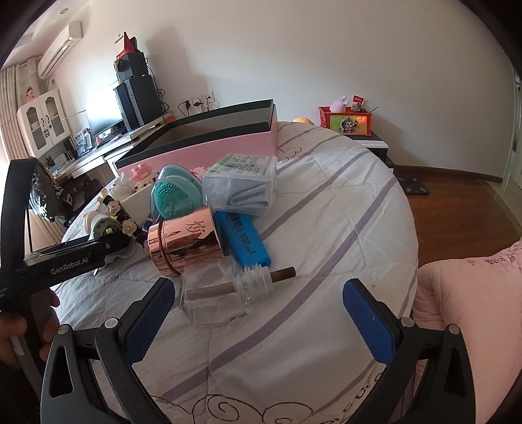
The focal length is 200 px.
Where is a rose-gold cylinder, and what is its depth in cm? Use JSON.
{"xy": [185, 240], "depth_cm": 13.0}
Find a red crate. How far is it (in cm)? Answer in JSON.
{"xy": [350, 122], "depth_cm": 105.8}
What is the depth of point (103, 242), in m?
0.144
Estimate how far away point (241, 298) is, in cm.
12.3
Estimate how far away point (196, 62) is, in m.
1.047
